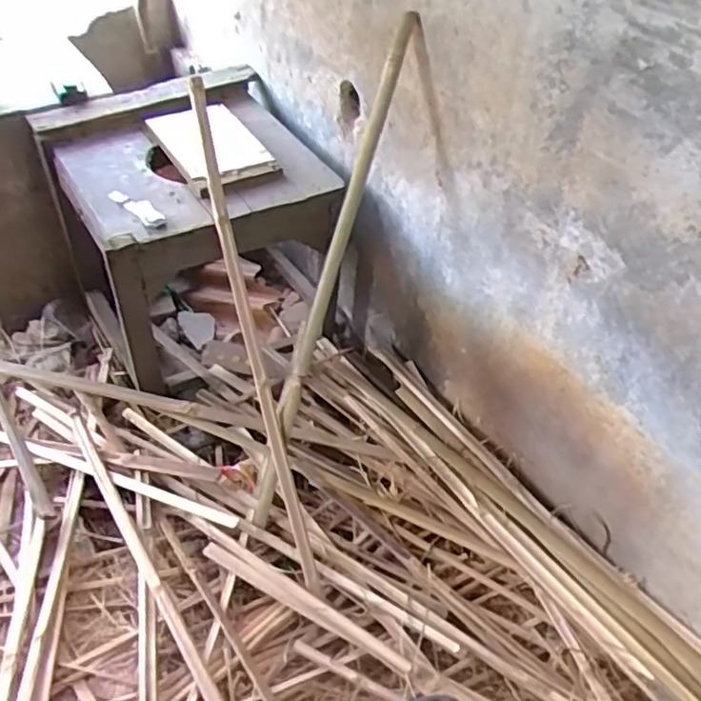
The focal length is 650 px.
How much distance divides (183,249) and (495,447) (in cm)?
61.0

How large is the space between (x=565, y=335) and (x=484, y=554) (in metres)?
0.37

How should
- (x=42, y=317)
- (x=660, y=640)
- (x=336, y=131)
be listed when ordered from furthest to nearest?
(x=42, y=317), (x=336, y=131), (x=660, y=640)

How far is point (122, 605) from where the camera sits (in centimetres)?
97.9

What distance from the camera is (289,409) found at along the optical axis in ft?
3.95

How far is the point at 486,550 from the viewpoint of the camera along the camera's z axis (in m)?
1.01

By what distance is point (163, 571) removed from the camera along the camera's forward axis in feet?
3.33

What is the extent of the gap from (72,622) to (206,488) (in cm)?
26.8

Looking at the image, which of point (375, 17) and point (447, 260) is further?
point (447, 260)

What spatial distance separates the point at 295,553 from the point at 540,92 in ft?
2.41

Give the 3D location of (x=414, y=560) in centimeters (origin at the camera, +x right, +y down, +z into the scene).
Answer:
(10.1, 32.8, 101.5)

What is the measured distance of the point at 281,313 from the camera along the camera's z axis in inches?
56.48

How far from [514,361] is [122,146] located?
2.442 ft

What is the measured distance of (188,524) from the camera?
1066 mm

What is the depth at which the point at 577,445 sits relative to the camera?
97.3cm

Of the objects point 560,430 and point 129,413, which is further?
point 129,413

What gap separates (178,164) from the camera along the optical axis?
1052 mm

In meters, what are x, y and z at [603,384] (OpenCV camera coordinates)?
(0.343, 0.046, 0.881)

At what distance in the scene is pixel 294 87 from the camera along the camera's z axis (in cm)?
117.4

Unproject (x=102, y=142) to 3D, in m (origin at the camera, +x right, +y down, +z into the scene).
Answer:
(-0.424, -0.356, 1.110)

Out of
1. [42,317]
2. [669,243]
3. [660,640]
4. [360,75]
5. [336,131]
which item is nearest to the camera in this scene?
[669,243]

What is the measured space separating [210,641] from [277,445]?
0.962 ft

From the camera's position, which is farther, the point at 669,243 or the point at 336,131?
the point at 336,131
